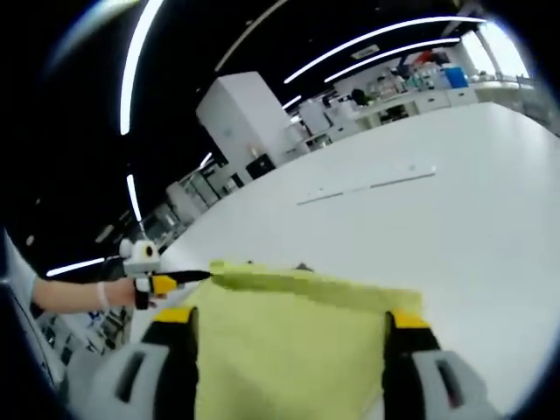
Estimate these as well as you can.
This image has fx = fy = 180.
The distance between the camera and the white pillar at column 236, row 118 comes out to 2.511m.
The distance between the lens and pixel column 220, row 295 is 0.259m.
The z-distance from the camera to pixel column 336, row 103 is 1.796m.
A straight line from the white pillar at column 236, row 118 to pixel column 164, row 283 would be 2.954m long.
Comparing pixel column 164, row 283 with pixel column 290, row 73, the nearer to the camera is pixel column 164, row 283.
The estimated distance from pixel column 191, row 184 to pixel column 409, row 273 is 6.173m.
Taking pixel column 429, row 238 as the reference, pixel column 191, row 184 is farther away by 5.076m.
